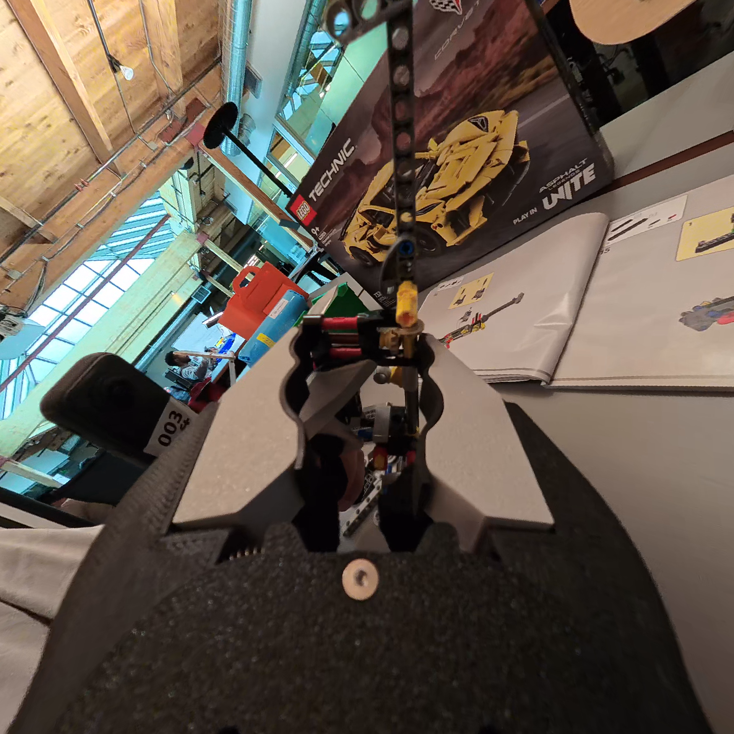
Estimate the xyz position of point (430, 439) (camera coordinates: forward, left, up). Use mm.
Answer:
(79, -16, -19)

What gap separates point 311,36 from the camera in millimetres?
4107

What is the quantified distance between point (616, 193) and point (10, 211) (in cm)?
506.9

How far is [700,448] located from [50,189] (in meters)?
5.718

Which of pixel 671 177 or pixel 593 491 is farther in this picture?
pixel 671 177

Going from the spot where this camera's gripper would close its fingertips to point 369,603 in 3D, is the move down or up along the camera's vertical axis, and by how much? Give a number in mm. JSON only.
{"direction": "down", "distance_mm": 51}

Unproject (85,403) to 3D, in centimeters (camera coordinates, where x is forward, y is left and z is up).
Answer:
(16.5, 15.1, -2.0)

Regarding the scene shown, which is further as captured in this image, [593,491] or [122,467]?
[122,467]

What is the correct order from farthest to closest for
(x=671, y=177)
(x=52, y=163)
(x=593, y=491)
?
(x=52, y=163)
(x=671, y=177)
(x=593, y=491)

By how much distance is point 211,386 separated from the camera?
3.058 meters

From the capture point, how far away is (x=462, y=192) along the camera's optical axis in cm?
40.2

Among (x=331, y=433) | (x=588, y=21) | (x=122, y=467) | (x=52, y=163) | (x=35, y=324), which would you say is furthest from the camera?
(x=35, y=324)

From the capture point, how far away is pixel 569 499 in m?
0.065

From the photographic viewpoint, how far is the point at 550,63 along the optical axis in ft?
0.946

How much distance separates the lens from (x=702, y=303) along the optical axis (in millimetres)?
196

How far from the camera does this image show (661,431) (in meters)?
0.175

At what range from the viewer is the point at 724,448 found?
0.153 metres

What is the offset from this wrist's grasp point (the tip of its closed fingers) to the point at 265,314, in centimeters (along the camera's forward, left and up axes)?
(128.6, 47.5, 23.0)

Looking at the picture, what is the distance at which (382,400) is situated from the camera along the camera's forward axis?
0.430 metres

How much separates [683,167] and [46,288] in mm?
5938

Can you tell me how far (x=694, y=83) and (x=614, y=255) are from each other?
26.9cm

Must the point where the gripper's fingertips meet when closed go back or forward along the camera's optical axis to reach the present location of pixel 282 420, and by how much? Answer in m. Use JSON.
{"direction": "back", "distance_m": 0.067}

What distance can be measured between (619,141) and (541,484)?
0.513 m

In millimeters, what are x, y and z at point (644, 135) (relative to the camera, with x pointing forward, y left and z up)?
(350, -316, 263)

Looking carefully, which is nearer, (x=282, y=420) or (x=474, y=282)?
(x=282, y=420)

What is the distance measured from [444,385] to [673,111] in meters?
0.485

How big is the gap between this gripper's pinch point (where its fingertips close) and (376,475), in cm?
21.9
